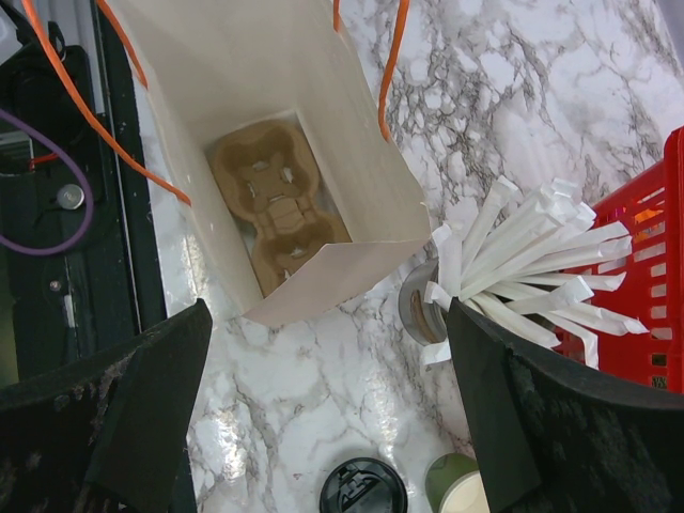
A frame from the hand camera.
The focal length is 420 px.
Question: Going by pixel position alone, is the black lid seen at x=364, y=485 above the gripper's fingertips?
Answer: no

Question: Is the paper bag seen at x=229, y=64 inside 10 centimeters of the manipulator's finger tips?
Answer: no

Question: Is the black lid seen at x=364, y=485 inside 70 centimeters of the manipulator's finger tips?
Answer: yes

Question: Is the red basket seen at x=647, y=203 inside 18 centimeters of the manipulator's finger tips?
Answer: no

